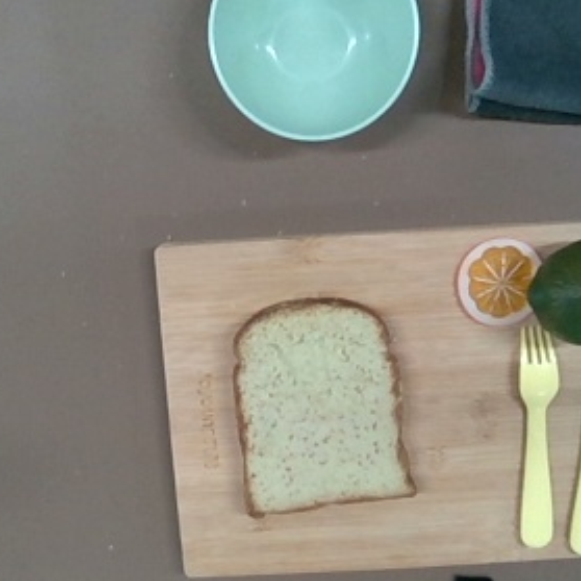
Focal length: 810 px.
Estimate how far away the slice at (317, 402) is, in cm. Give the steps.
Physical size ≈ 14.4 cm
Edges: (304, 301), (331, 503)
Size in pixels = √((331 - 304)² + (503 - 301)²) = 204 px
Depth = focal length · physical size / size in pixels = 810 · 14.4 / 204 = 57.2 cm
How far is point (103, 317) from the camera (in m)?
0.549
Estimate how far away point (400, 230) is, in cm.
53.3
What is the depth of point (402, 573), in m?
0.584
